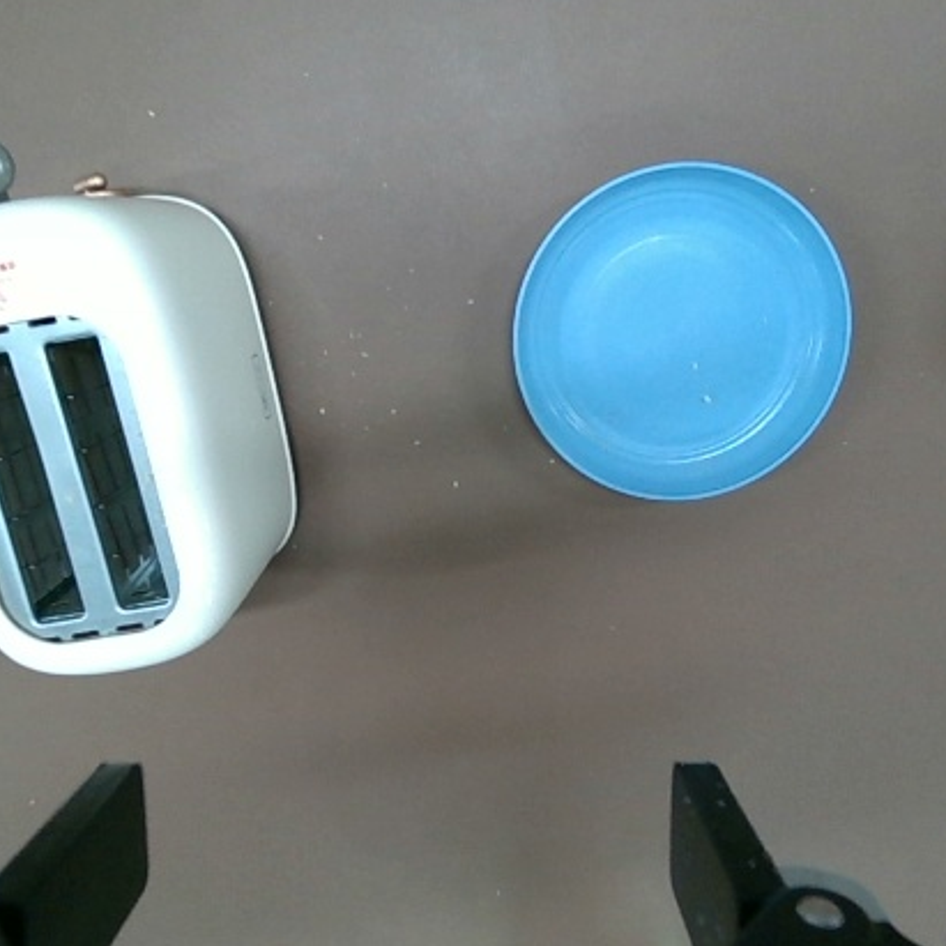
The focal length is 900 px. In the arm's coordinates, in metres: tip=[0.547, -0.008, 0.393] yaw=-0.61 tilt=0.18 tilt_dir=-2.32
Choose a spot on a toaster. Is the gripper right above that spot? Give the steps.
Toaster: pixel (79, 355)
Going straight down, the gripper lands at: (466, 372)
Gap right in the picture ≈ -0.180 m
Gap up in the picture ≈ 0.036 m
Picture right, in the arm's axes = (cos(yaw), sin(yaw)) = (cos(-0.61), sin(-0.61)) = (0.820, -0.573)
Picture up, in the arm's axes = (-sin(yaw), cos(yaw)) = (0.573, 0.820)
Move = gap right · picture right + gap up · picture up = -0.180 · (0.820, -0.573) + 0.036 · (0.573, 0.820) = (-0.127, 0.133) m
New position = tip + move = (0.547, -0.008) + (-0.127, 0.133) = (0.420, 0.125) m
Distance to move = √((-0.127)² + 0.133²) = 0.184 m
Lined up (within 0.02 m)? 0.184 ≥ 0.02, so no
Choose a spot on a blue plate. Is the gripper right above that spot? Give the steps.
Blue plate: pixel (682, 307)
Going straight down, the gripper lands at: (466, 372)
Gap right in the picture ≈ 0.132 m
Gap up in the picture ≈ 0.038 m
Picture right, in the arm's axes = (cos(yaw), sin(yaw)) = (cos(-0.61), sin(-0.61)) = (0.820, -0.573)
Picture up, in the arm's axes = (-sin(yaw), cos(yaw)) = (0.573, 0.820)
Move = gap right · picture right + gap up · picture up = 0.132 · (0.820, -0.573) + 0.038 · (0.573, 0.820) = (0.130, -0.044) m
New position = tip + move = (0.547, -0.008) + (0.130, -0.044) = (0.677, -0.052) m
Distance to move = √(0.130² + (-0.044)²) = 0.137 m
Lined up (within 0.02 m)? 0.137 ≥ 0.02, so no
